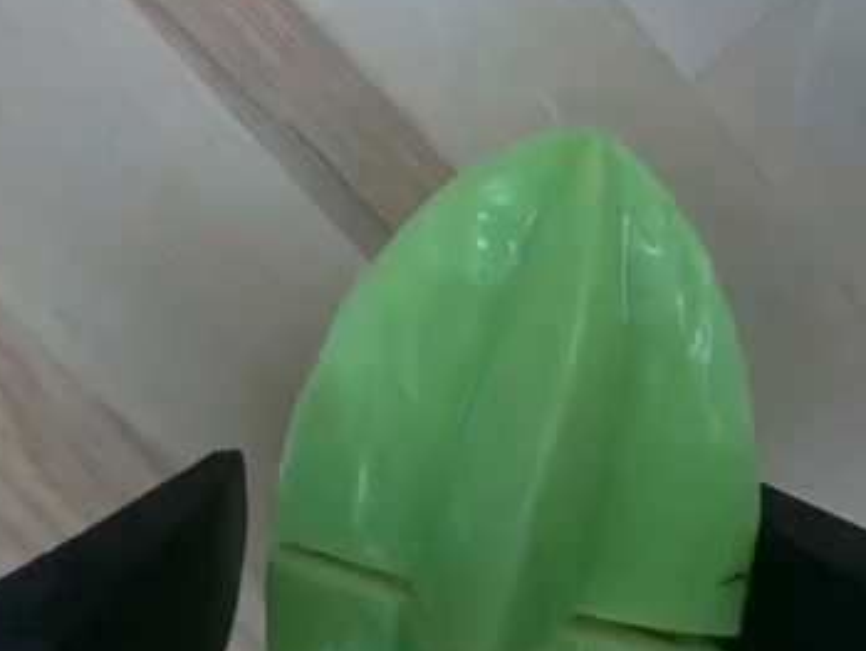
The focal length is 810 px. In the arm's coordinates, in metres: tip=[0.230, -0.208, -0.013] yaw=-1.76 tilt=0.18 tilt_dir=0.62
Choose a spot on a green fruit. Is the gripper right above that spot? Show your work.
Green fruit: at (520, 439)
Where the gripper would land: (441, 481)
Error right in the image ≈ 0.009 m
Error up in the image ≈ 0.016 m
Image right, in the arm's axes = (cos(yaw), sin(yaw)) = (cos(-1.76), sin(-1.76)) = (-0.188, -0.982)
Image up, in the arm's axes = (-sin(yaw), cos(yaw)) = (0.982, -0.188)
Move = error right × image right + error up × image up = 0.009 × (-0.188, -0.982) + 0.016 × (0.982, -0.188) = (0.014, -0.012) m
Target = tip + move = (0.230, -0.208) + (0.014, -0.012) = (0.244, -0.220) m
Distance to move = √(0.014² + (-0.012)²) = 0.018 m
Lined up (within 0.02 m)? 0.018 < 0.02, so yes
